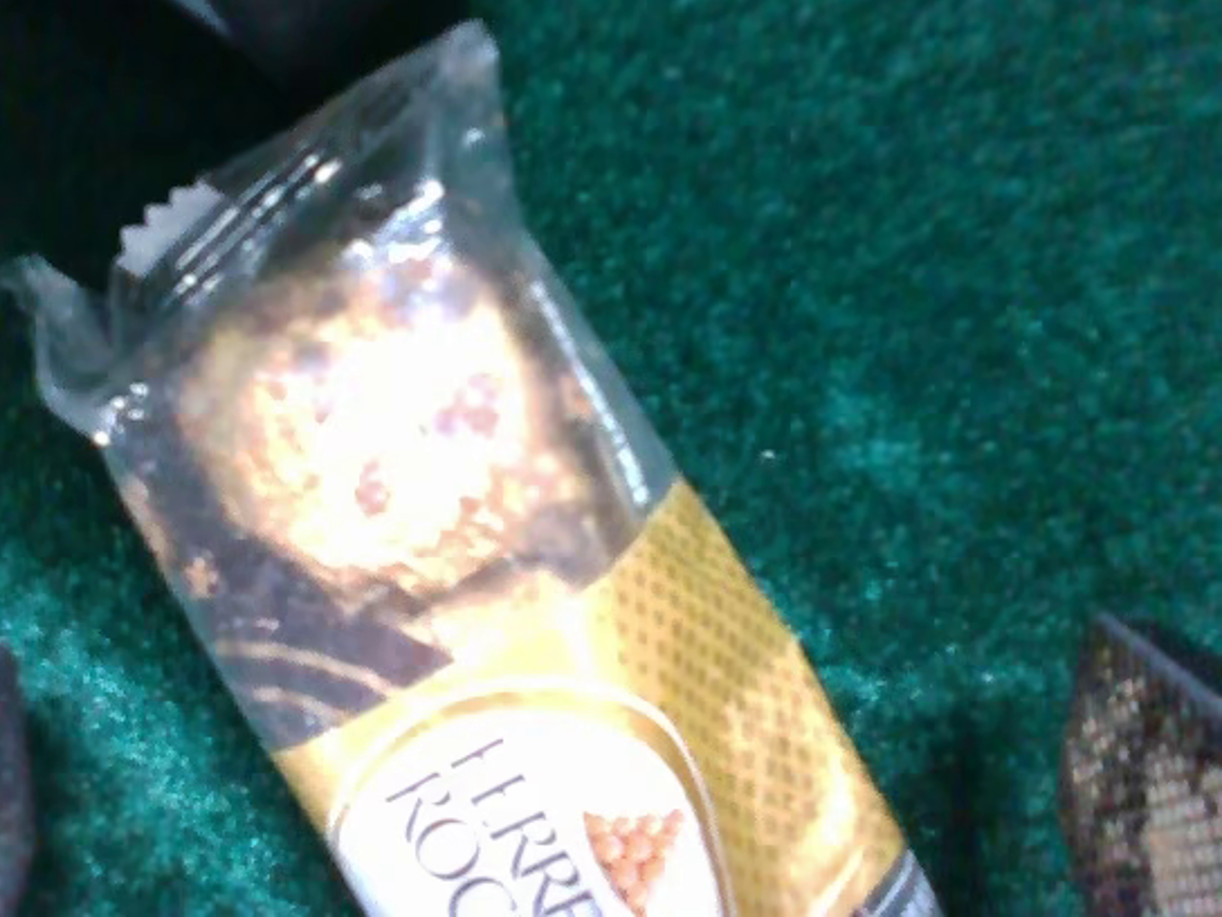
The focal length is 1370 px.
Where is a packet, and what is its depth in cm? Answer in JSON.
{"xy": [520, 682], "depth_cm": 11.3}
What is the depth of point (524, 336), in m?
0.117
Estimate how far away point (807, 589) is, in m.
0.145
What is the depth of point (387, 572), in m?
0.113
